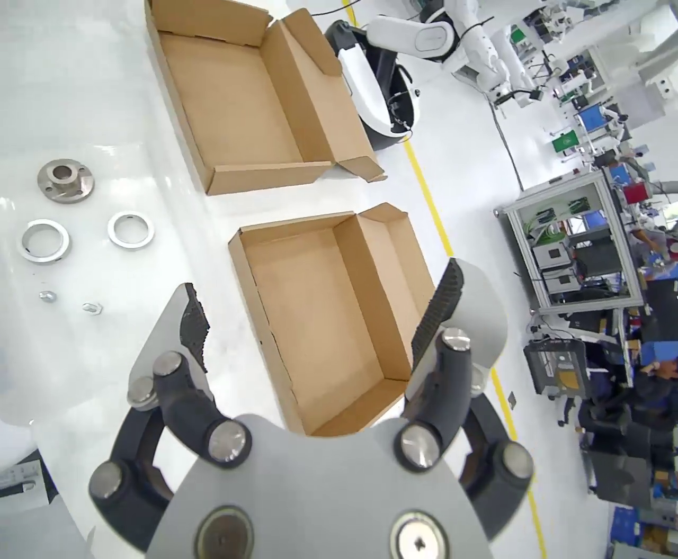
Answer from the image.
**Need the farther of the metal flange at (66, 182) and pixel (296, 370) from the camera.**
pixel (296, 370)

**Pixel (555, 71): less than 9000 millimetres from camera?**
Yes

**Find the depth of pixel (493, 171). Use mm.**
2809

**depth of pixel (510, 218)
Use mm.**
2574

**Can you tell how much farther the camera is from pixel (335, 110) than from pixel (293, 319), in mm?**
202

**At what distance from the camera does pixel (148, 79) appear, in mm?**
363

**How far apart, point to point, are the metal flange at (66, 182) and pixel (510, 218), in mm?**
3219

